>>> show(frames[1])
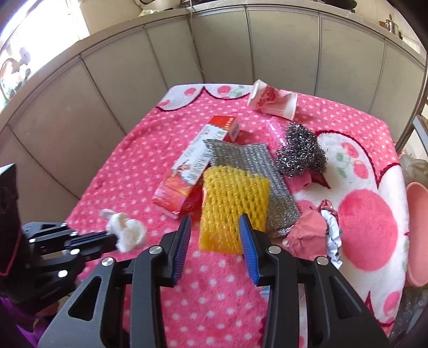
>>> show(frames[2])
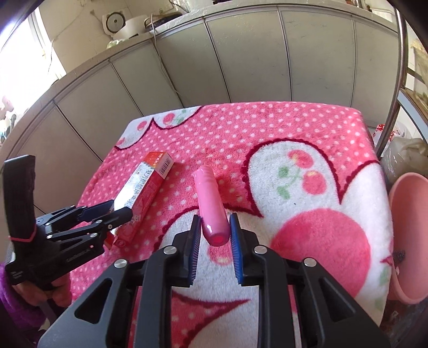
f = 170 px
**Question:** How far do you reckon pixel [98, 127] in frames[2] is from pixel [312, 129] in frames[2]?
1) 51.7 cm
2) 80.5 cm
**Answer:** 2)

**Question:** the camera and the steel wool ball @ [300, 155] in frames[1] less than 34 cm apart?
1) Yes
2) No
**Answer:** 1)

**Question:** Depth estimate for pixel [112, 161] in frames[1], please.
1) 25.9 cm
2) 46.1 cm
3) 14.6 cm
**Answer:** 1)

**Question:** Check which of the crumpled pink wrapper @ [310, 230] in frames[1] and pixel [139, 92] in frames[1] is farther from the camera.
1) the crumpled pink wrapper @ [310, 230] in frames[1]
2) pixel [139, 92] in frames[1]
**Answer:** 2)

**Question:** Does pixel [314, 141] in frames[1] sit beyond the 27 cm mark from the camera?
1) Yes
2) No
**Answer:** 2)

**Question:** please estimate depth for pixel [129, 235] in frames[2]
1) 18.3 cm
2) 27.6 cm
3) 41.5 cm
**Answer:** 1)

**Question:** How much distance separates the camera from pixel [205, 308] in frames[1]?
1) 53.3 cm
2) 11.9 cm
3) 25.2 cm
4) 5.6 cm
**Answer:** 2)

